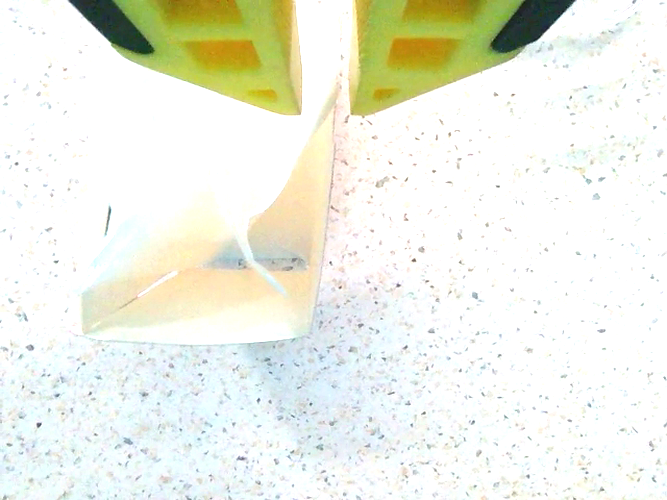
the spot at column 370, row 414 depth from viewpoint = 21 cm
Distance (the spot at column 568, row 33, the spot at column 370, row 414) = 21 cm
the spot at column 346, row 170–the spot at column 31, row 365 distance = 18 cm
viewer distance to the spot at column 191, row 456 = 21 cm
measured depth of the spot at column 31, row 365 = 20 cm
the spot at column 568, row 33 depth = 19 cm
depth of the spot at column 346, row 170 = 20 cm
